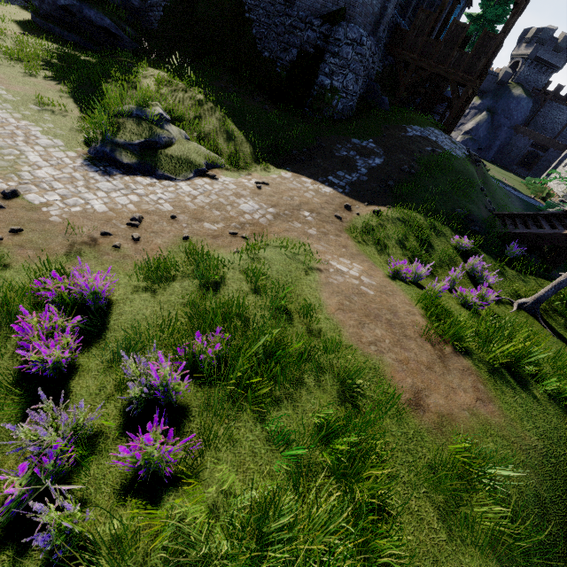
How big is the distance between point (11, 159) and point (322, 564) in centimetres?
1046

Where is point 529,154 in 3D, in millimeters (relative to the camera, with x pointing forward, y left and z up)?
(51344, -44525, 23345)

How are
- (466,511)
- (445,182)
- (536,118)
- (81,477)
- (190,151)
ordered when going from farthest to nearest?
(536,118)
(445,182)
(190,151)
(466,511)
(81,477)

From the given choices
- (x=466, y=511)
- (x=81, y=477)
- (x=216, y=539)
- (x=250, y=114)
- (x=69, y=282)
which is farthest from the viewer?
(x=250, y=114)

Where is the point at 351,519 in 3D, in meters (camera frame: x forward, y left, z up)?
(2.79, -0.67, -2.32)

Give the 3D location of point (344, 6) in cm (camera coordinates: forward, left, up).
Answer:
(1407, -301, 1374)

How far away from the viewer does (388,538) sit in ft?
9.72

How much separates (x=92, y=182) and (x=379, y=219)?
921 cm

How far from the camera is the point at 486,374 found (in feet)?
17.5

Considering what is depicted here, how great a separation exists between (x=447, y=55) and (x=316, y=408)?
23173 mm

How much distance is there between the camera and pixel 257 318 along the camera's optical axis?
184 inches

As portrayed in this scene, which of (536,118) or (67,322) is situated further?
(536,118)

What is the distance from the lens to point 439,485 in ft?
11.1

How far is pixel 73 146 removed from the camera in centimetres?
879

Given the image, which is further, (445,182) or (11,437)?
(445,182)

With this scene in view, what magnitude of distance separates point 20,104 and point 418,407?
1478cm

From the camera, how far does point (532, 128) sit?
4969 cm

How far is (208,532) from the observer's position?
7.31 feet

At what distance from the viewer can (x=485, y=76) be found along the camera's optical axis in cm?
2123

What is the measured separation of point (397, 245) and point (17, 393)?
9.67 m

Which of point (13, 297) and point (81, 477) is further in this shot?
point (13, 297)

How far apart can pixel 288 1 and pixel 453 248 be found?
1593 centimetres

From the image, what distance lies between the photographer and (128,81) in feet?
44.1
